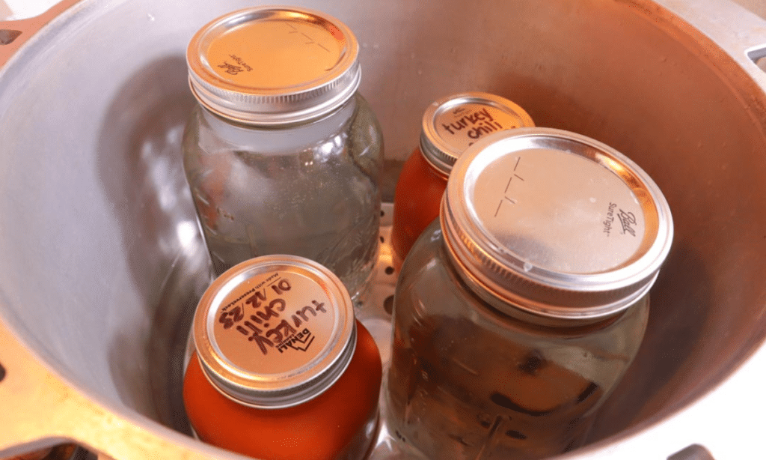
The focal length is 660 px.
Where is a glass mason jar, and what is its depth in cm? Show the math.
Pixel: (284, 142)
Opposite edges: (252, 9), (353, 294)
Size in pixels = √((353 - 252)² + (294 - 9)²) = 302 px
Real size ≈ 16.4 cm
Depth = focal length × real size / size in pixels = 660 × 16.4 / 302 = 35.8 cm
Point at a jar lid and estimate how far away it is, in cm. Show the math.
Pixel: (553, 222)
Opposite edges: (446, 192), (666, 255)
Size in pixels = √((666 - 446)² + (255 - 192)²) = 229 px
Real size ≈ 8.7 cm
Depth = focal length × real size / size in pixels = 660 × 8.7 / 229 = 25.1 cm
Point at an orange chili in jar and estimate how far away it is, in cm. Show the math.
Pixel: (441, 156)
Opposite edges: (393, 265), (487, 94)
Size in pixels = √((487 - 393)² + (265 - 94)²) = 195 px
Real size ≈ 11.4 cm
Depth = focal length × real size / size in pixels = 660 × 11.4 / 195 = 38.6 cm
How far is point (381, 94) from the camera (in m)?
0.451
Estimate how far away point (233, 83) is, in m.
0.314
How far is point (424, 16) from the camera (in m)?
0.412
